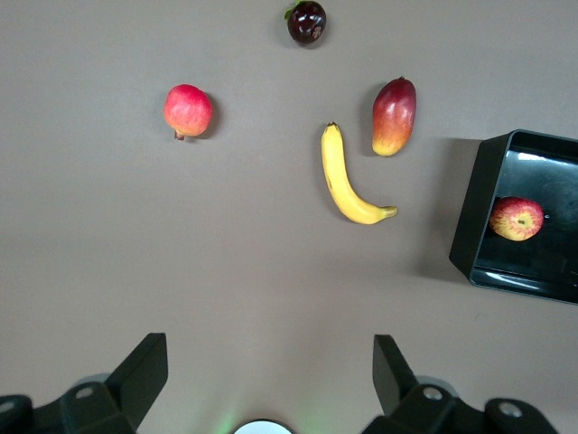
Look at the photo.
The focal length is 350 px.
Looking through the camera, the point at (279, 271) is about 652 millimeters away.
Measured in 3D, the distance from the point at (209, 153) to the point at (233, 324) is 325 millimeters.
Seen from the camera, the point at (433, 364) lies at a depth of 677 millimeters.
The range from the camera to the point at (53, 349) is 694 millimeters.
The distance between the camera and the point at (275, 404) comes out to 703 millimeters.
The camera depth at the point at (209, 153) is 616 millimeters.
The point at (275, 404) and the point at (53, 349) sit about 457 millimeters from each other.
